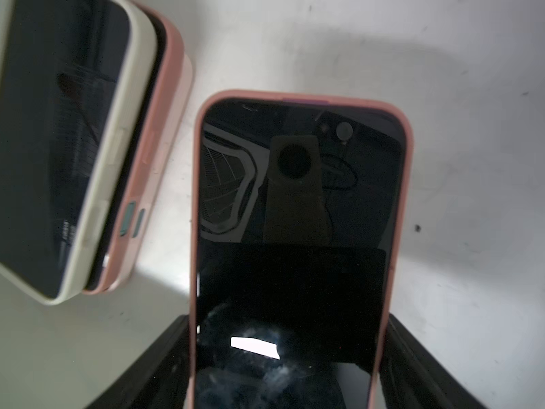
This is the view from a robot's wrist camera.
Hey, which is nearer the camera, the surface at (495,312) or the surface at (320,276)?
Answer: surface at (320,276)
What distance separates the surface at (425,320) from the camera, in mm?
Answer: 124
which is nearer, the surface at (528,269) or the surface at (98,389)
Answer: surface at (528,269)
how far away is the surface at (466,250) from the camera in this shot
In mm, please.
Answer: 115
